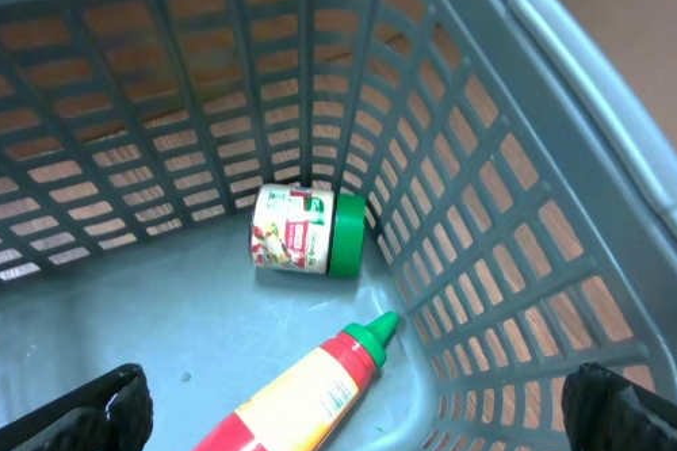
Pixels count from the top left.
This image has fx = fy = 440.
The remaining forward travel before the fingers are even with the small jar is 220 mm.
From the viewpoint of this photo, the red bottle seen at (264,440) is 271 mm away.
Along the camera's viewing axis, the grey basket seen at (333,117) is 314 mm out.
Relative to where the gripper currently aims, the red bottle lies 61 mm left and 163 mm down.
Measured against the claw, the small jar lies left.
For the arm to point straight at the grey basket, its up/down shift in the gripper's own frame is 8 mm up.
The side offset from the fingertips to the grey basket works out to 21 mm left.
